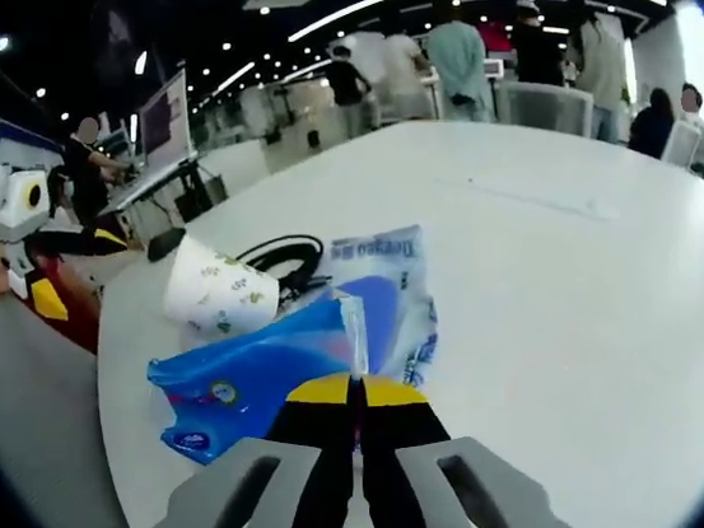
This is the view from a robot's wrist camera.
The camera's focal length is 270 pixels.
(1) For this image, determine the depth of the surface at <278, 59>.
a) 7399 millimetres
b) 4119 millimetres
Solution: b)
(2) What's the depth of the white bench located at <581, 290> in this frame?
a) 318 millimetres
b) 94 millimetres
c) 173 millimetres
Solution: c)
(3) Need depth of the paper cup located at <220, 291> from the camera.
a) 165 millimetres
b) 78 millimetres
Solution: a)
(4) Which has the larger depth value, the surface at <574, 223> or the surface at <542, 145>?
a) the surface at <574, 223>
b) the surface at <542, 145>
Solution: b)
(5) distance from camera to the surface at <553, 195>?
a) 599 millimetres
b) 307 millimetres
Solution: b)
